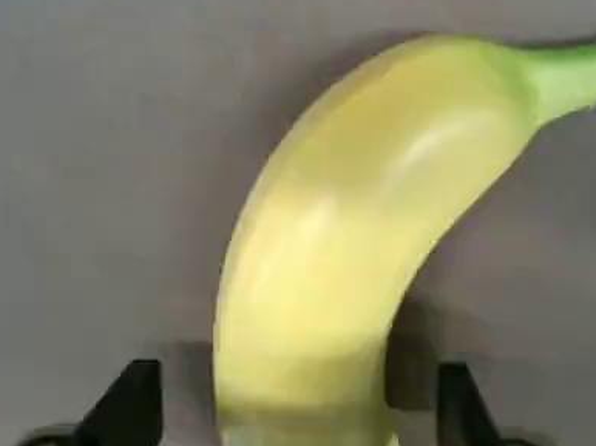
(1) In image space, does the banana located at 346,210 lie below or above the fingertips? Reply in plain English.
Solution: In the image, the banana located at 346,210 is above the fingertips.
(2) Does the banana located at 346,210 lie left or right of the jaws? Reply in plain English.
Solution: To bring the tool in line with the banana located at 346,210, nudge it right.
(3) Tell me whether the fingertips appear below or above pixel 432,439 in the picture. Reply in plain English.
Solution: The fingertips appear above pixel 432,439 in the picture.
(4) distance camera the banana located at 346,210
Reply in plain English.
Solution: From where the picture was taken, the banana located at 346,210 is about 11.5 cm away.
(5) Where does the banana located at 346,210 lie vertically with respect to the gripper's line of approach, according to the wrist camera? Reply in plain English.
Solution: The up/down offset of the banana located at 346,210 from the tool axis, in the tool frame, is 5.1 cm up.
